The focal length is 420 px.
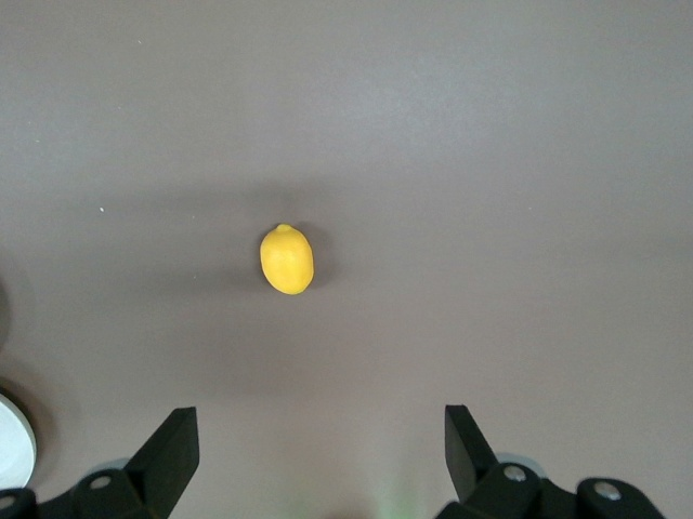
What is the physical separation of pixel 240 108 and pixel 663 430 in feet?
2.575

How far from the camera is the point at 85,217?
54.4 centimetres

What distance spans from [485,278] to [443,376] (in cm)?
16.0

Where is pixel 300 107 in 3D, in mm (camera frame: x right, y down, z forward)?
(-60, -189, 513)

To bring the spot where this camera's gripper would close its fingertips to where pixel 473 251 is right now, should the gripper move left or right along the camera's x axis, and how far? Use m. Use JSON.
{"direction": "right", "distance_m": 0.179}

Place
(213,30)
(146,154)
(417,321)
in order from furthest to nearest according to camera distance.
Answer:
(417,321) > (146,154) > (213,30)

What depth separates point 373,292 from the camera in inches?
22.81

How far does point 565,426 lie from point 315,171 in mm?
543

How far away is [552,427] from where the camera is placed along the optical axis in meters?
0.646

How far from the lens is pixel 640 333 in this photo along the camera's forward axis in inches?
23.80

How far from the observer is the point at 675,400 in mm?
636

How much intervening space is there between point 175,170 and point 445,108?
347 mm

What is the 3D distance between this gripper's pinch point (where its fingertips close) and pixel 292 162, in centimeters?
41.5

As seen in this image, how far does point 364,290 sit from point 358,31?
1.061 ft

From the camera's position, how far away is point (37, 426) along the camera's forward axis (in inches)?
24.67

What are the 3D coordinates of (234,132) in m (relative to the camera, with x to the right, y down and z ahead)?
(-0.143, -0.160, 0.519)

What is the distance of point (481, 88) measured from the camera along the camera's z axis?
1.674 ft

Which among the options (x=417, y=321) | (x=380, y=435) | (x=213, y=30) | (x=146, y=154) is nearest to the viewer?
(x=213, y=30)

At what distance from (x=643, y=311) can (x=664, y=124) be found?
0.257m

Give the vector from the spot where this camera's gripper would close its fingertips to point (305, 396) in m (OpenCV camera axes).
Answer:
(-0.054, 0.141, 0.458)

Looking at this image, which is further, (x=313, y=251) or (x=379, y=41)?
(x=313, y=251)

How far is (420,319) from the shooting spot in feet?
1.942

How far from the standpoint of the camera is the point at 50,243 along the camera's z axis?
55.3 cm

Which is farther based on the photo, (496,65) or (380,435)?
(380,435)

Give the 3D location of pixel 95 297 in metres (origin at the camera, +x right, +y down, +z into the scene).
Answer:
(-0.350, 0.051, 0.574)

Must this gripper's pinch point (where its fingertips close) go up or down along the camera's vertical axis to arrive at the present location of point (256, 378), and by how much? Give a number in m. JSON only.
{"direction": "down", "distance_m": 0.113}

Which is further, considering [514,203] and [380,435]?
[380,435]
